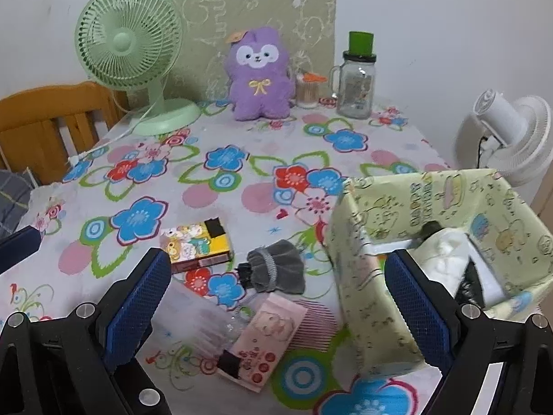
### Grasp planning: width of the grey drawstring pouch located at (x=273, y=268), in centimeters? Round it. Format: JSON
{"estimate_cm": 6}

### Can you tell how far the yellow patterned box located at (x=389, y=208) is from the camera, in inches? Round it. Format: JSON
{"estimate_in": 10}

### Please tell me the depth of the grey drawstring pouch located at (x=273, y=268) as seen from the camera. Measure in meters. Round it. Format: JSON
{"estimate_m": 0.24}

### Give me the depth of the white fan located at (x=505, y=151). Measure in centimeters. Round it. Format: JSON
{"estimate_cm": 58}

